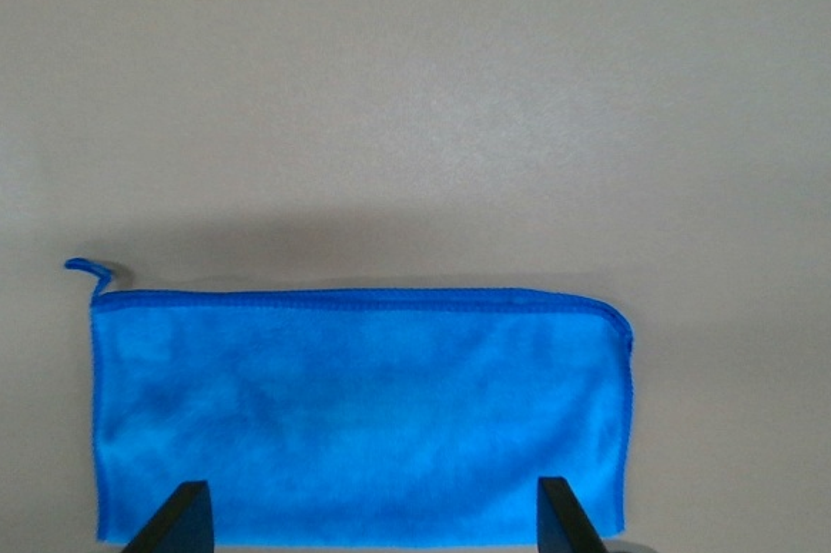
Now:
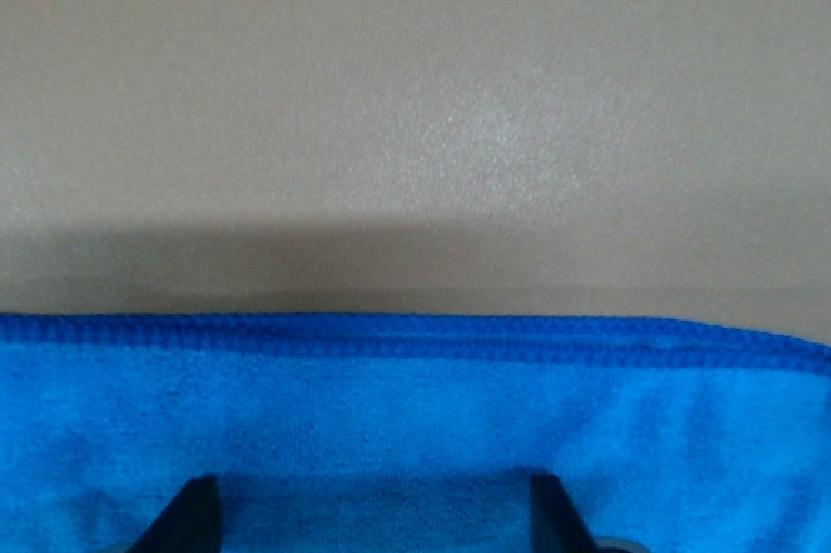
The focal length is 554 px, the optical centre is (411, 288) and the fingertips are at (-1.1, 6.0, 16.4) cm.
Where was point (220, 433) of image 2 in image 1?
[302, 348]
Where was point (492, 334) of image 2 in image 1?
[433, 297]
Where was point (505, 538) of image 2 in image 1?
[443, 400]
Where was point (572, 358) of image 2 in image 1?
[473, 309]
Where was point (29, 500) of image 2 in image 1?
[214, 380]
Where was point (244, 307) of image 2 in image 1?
[312, 285]
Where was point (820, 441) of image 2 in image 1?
[602, 349]
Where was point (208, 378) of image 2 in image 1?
[296, 321]
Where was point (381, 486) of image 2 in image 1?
[381, 373]
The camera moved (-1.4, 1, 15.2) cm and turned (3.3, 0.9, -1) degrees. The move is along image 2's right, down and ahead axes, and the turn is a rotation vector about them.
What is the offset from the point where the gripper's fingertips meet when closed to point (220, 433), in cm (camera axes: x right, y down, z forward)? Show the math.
Match in image 1: (302, 348)
Lens distortion: small
Corrected for the turn = (302, 348) rotated by (-3.3, -0.9, 1) degrees = (291, 379)
Shift in x = 291 − 220 = 71 px
Pixels from centre = 291 − 411 = -120 px
Depth = (focal length × move right − pixels from centre × move ahead) / shift = (554 × (-1.4) − (-120) × 15.2) / 71 = (-775.6 − (-1824)) / 71 = 1048.4 / 71 = 14.8 cm
Right of the camera = (x − centre x) × depth / focal length = (220 − 411) × 14.8 / 554 = -5.1 cm
Down from the camera = (y − centre y) × depth / focal length = (433 − 288) × 14.8 / 554 = 3.9 cm
Offset = (right, down, depth) − fingertips = (-5.1, 3.9, 14.8) − (-1.1, 6.0, 16.4) = (-4.0, -2.1, -1.6) cm
Would closing now pinch that exact spot? no
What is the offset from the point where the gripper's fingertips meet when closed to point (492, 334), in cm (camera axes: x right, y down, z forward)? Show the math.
Match in image 1: (433, 297)
Lens distortion: small
Corrected for the turn = (433, 297) rotated by (-3.3, -0.9, 1) degrees = (424, 329)
Shift in x = 424 − 492 = -68 px
Pixels from centre = 424 − 411 = 13 px
Depth = (focal length × move right − pixels from centre × move ahead) / shift = (554 × (-1.4) − 13 × 15.2) / (-68) = (-775.6 − 197.6) / (-68) = -973.2 / (-68) = 14.3 cm
Right of the camera = (x − centre x) × depth / focal length = (492 − 411) × 14.3 / 554 = 2.1 cm
Down from the camera = (y − centre y) × depth / focal length = (334 − 288) × 14.3 / 554 = 1.2 cm
Offset = (right, down, depth) − fingertips = (2.1, 1.2, 14.3) − (-1.1, 6.0, 16.4) = (3.2, -4.8, -2.1) cm
Would closing now pinch that exact spot? no
